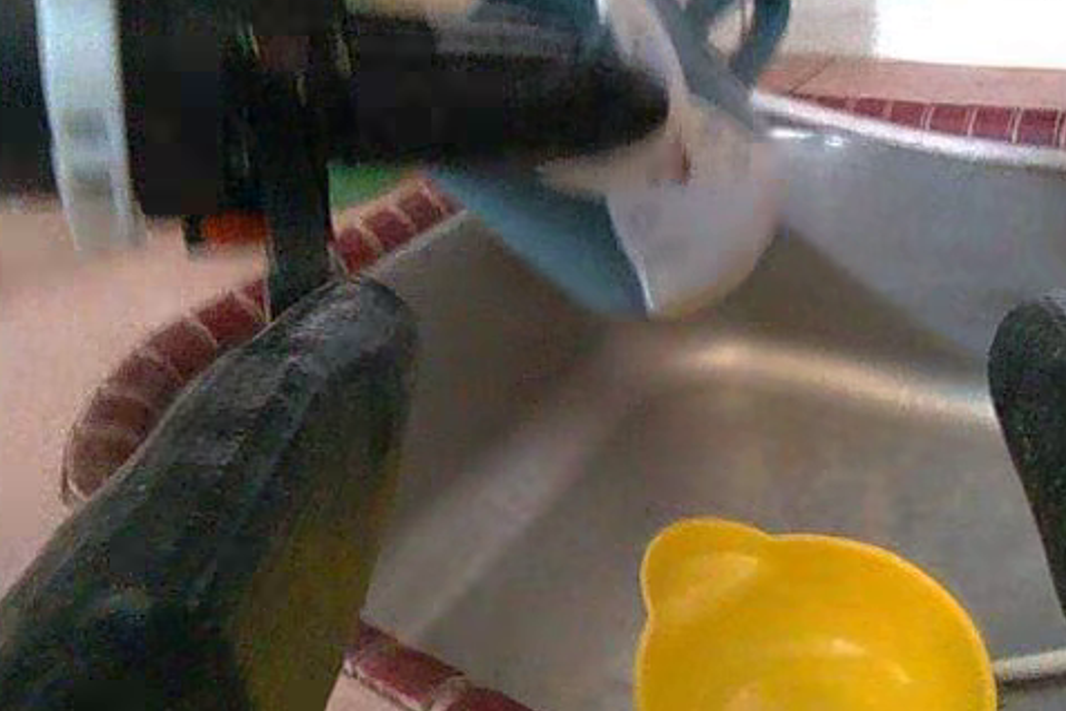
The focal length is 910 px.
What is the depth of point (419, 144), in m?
0.18
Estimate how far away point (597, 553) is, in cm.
40.3
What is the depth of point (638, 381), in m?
0.49
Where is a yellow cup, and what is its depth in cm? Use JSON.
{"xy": [812, 667], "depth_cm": 30.5}
